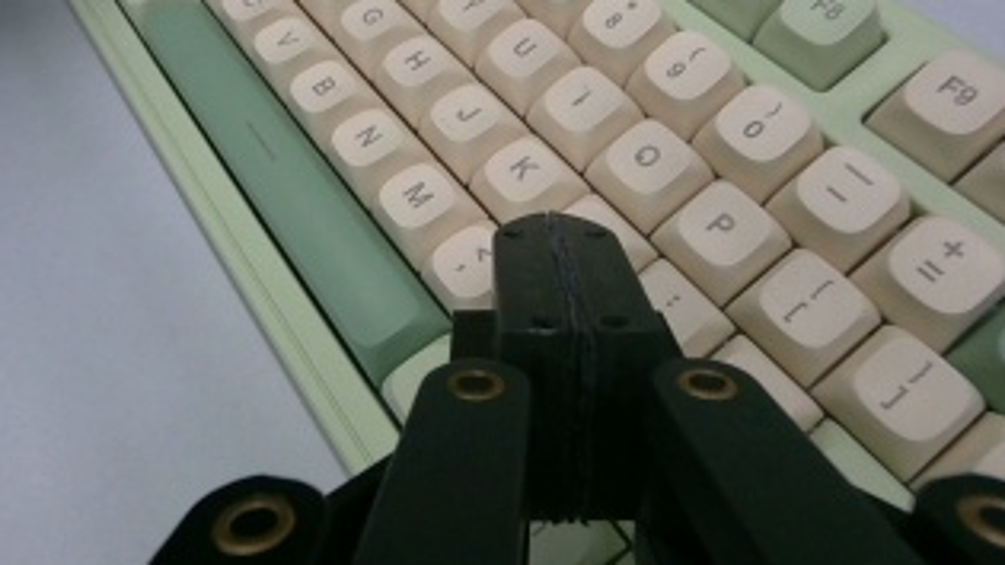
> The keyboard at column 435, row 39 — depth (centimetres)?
15.8 centimetres.
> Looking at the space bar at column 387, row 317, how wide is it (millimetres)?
That'd be about 16 millimetres.
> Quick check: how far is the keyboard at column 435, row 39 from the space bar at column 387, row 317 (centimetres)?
It comes to 6.7 centimetres.
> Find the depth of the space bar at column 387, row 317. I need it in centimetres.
Approximately 12.6 centimetres.
